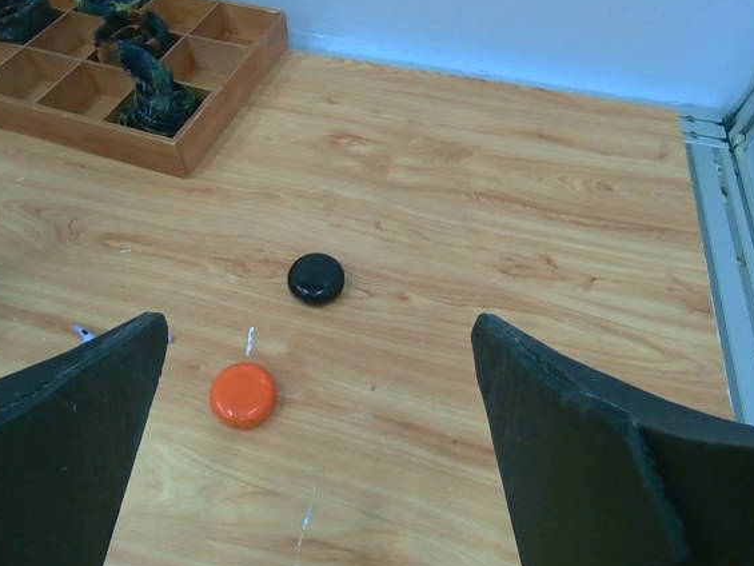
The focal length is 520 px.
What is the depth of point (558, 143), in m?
0.570
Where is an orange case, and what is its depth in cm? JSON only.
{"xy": [244, 394], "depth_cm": 38.1}
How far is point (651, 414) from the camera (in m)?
0.079
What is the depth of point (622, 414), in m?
0.078
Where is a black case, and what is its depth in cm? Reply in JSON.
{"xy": [316, 278], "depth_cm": 44.2}
